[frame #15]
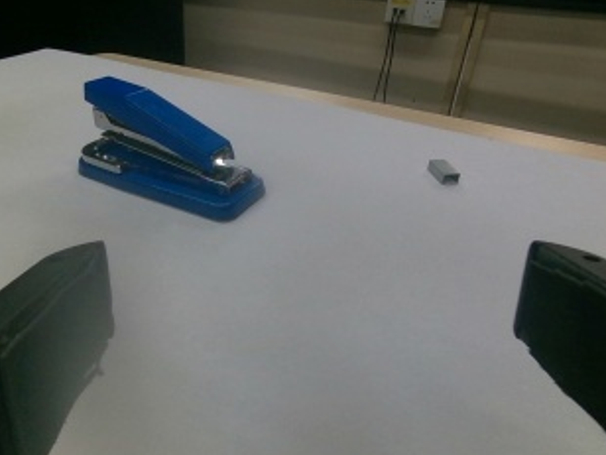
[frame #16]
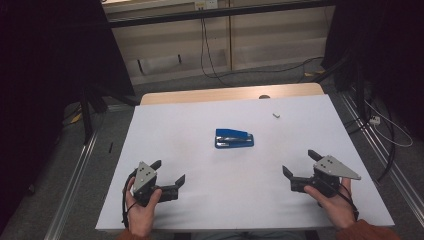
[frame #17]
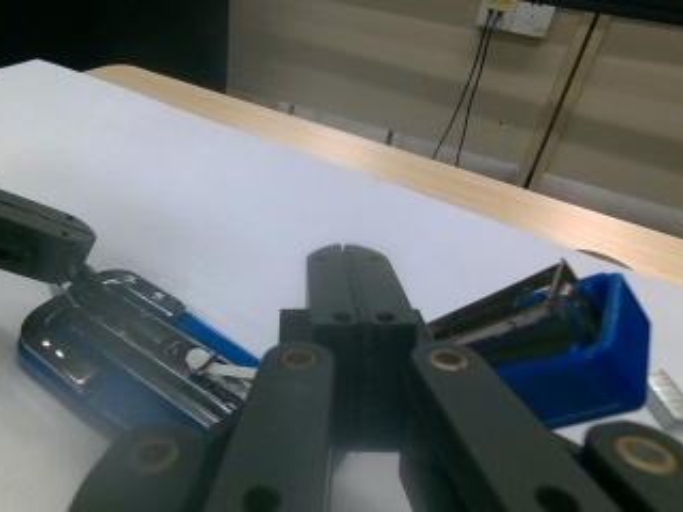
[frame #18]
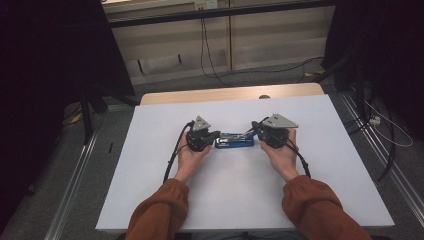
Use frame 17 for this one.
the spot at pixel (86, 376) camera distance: 158 millimetres
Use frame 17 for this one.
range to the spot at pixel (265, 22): 1433 millimetres
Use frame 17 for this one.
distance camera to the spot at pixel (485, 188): 381 millimetres
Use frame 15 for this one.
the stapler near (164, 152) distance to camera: 274 millimetres
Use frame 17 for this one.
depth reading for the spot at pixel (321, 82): 1464 millimetres
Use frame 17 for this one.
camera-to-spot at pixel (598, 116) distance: 1240 millimetres
